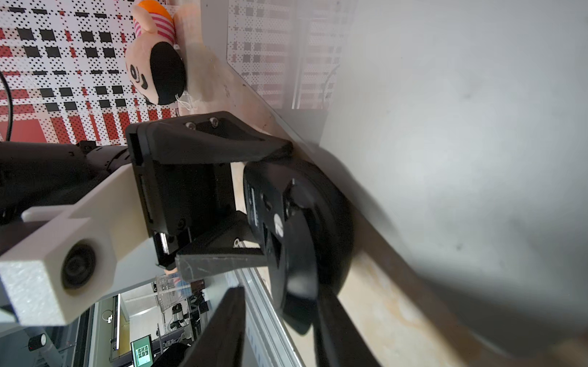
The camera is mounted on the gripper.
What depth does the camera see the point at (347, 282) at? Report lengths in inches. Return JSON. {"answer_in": 5.0}
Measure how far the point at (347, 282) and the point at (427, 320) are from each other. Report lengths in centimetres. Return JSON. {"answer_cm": 4.1}
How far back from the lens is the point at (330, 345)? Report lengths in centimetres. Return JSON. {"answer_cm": 7.3}
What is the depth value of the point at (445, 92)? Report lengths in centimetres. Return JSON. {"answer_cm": 5.8}
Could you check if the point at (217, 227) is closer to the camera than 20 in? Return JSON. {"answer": true}
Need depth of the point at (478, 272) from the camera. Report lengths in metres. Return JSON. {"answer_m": 0.066}
